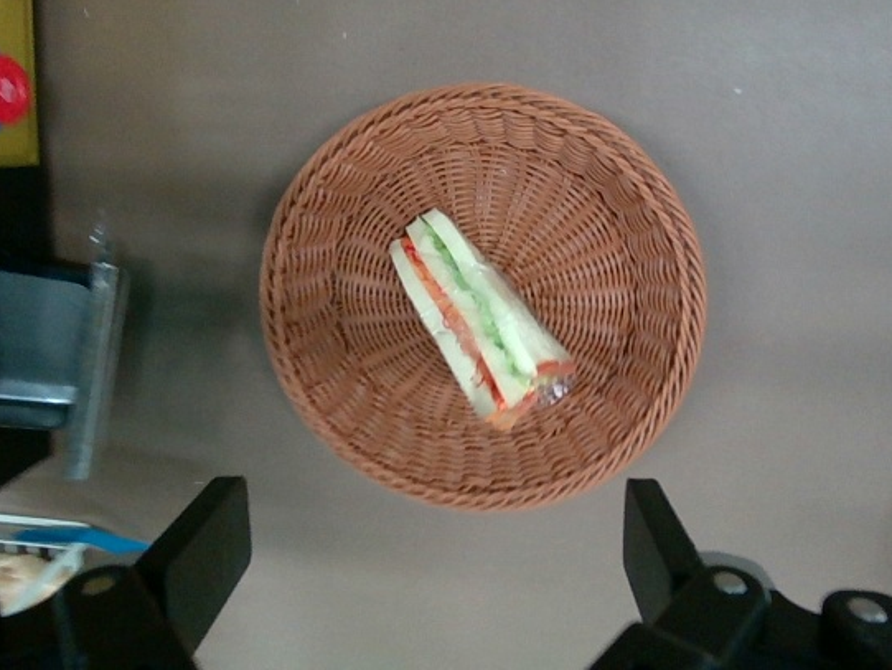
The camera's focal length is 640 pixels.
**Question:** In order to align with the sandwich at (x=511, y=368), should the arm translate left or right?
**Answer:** right

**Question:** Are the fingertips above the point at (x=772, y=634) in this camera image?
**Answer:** yes

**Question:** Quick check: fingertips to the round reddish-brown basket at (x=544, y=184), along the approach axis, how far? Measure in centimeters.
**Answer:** 28.8 cm

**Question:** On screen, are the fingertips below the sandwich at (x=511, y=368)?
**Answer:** yes

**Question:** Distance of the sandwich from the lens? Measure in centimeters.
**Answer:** 36.1 cm

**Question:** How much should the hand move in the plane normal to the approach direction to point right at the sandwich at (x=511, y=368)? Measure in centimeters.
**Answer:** 2.6 cm right, 2.9 cm down

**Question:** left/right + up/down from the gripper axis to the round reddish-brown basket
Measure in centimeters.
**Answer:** 5.2 cm right, 7.3 cm up

